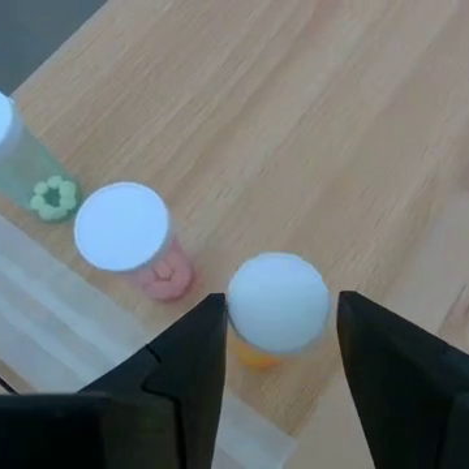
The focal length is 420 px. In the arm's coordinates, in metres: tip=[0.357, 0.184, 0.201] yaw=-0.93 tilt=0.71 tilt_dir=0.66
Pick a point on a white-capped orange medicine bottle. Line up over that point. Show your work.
White-capped orange medicine bottle: pixel (275, 309)
Going straight down, the gripper lands at: (281, 311)
Error right in the image ≈ -0.003 m
Error up in the image ≈ -0.002 m
Image right, in the arm's axes = (cos(yaw), sin(yaw)) = (cos(-0.93), sin(-0.93)) = (0.598, -0.802)
Image up, in the arm's axes = (-sin(yaw), cos(yaw)) = (0.802, 0.598)
Move = error right × image right + error up × image up = -0.003 × (0.598, -0.802) + (-0.002) × (0.802, 0.598) = (-0.003, 0.001) m
New position = tip + move = (0.357, 0.184) + (-0.003, 0.001) = (0.354, 0.185) m
Distance to move = √((-0.003)² + 0.001²) = 0.003 m
Already lined up (within 0.02 m)? 0.003 < 0.02, so yes
